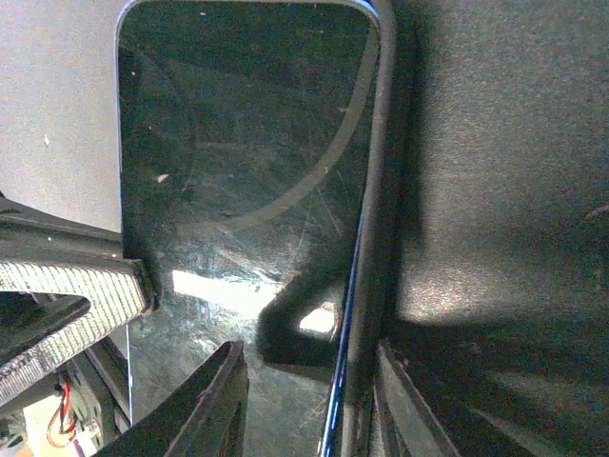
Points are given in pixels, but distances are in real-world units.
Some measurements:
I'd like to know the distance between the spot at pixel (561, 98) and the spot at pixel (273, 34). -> Close to 58 millimeters.
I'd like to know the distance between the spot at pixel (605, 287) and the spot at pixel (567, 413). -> Close to 27 millimeters.
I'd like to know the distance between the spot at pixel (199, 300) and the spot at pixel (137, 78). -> Close to 66 millimeters.
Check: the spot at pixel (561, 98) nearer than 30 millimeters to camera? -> no
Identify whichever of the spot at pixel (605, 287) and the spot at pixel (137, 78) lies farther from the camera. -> That would be the spot at pixel (137, 78).
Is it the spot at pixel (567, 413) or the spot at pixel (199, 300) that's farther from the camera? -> The spot at pixel (199, 300) is further away.
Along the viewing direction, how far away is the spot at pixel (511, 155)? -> The depth is 68 millimeters.
